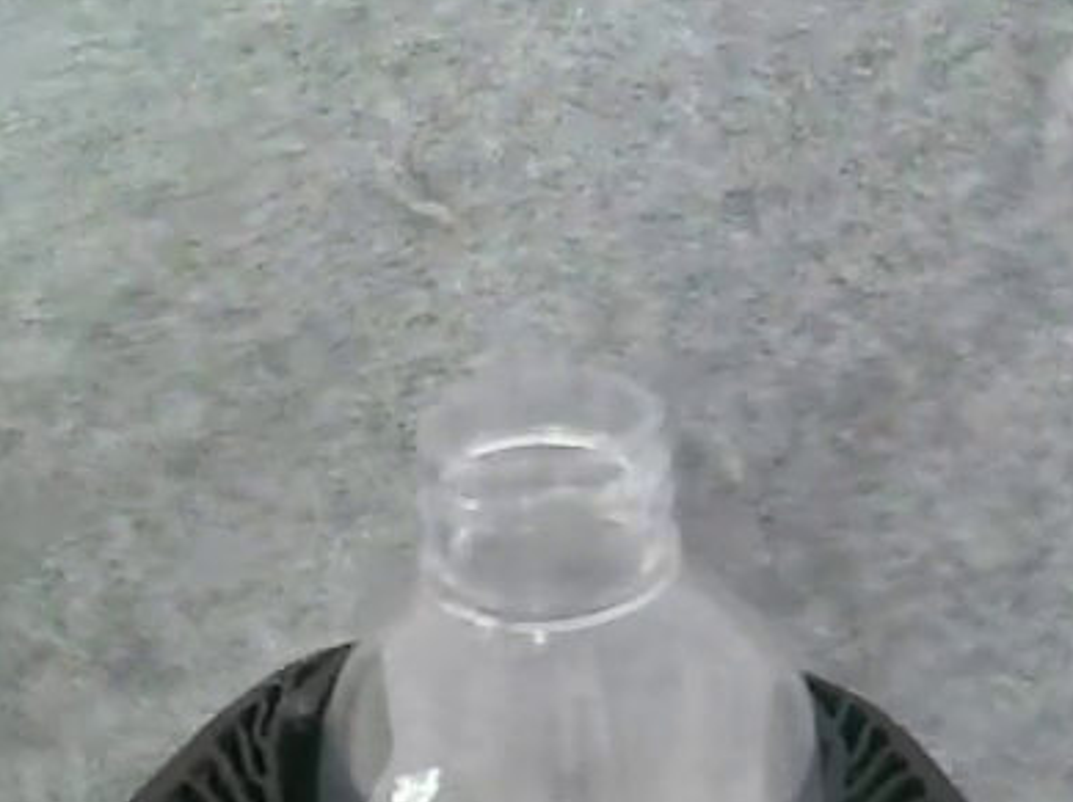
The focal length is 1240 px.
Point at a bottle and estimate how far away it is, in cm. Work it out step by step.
Pixel: (569, 762)
Edges: (324, 759), (815, 759)
Size in pixels = 815 - 324 = 491 px
Physical size ≈ 4.9 cm
Distance = focal length × physical size / size in pixels = 1240 × 4.9 / 491 = 12.4 cm
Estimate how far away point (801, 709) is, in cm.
12.4
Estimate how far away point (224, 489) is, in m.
0.29
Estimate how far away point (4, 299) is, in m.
0.31
